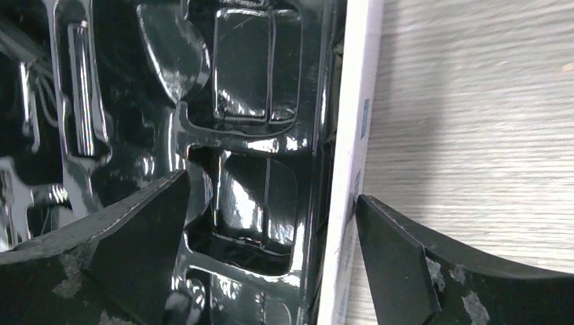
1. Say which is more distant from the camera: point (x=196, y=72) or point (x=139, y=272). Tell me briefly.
Point (x=196, y=72) is further.
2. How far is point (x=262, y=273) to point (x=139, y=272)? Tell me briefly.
~2.6 in
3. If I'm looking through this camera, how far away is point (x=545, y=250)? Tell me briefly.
Estimated at 6.2 in.
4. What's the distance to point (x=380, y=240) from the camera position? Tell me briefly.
I'd say 4.6 in.
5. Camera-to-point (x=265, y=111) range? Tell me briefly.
5.8 in.
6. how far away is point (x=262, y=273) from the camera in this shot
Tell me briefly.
Somewhere near 6.1 in.
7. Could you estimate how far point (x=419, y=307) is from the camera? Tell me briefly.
3.4 in from the camera.
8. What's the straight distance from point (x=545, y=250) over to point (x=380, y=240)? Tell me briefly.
Best guess: 3.7 in.
